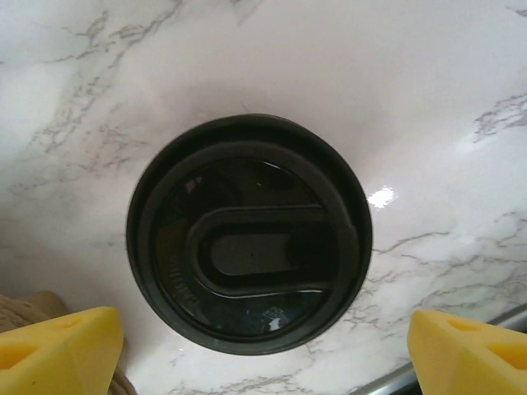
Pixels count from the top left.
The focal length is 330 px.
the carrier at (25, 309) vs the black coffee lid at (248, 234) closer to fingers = black coffee lid
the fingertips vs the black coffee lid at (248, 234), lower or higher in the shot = lower
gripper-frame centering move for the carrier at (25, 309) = 0.097 m left, 0.024 m down
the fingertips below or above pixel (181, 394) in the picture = above
